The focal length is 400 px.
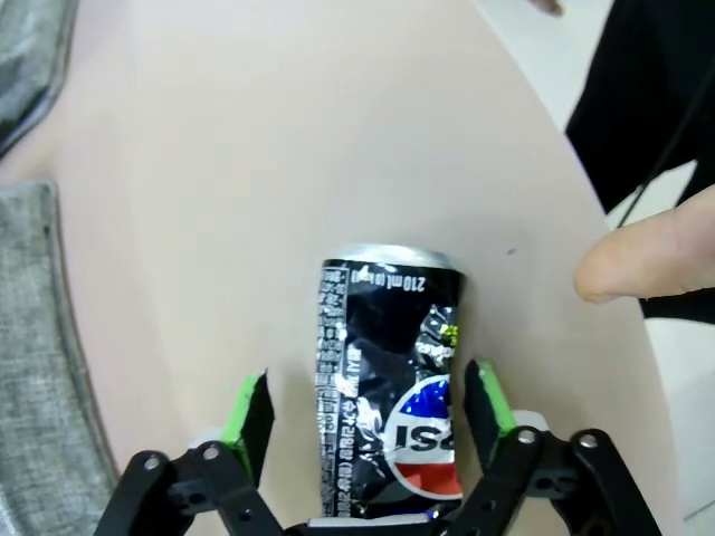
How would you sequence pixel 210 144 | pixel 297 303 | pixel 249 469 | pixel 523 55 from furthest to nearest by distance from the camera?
pixel 523 55 → pixel 210 144 → pixel 297 303 → pixel 249 469

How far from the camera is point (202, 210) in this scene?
0.631ft

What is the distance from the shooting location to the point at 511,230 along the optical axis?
15.9 cm

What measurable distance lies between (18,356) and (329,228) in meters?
0.177

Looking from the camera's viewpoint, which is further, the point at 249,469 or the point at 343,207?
the point at 343,207

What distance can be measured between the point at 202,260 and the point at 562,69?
1.291m

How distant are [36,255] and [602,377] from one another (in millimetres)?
304

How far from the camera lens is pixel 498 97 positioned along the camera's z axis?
16.7cm

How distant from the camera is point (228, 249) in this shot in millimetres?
186

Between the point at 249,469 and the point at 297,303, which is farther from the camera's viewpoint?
the point at 297,303

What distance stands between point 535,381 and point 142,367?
188 mm

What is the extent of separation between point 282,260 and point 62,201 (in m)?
0.176

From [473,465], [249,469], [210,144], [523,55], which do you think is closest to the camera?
[249,469]

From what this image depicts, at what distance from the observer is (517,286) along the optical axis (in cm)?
15.6

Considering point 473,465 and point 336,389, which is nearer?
point 336,389

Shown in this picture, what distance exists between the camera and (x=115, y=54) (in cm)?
23.1

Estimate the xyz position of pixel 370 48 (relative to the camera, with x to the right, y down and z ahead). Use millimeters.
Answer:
(8, -117, 184)

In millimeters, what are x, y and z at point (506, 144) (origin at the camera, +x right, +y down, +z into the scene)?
(67, -59, 163)

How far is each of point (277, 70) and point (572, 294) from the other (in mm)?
179

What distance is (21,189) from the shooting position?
19.4 cm

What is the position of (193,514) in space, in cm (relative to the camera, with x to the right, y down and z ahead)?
(-4.3, 6.3, 9.2)

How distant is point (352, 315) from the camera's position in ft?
0.397

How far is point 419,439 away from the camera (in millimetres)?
117
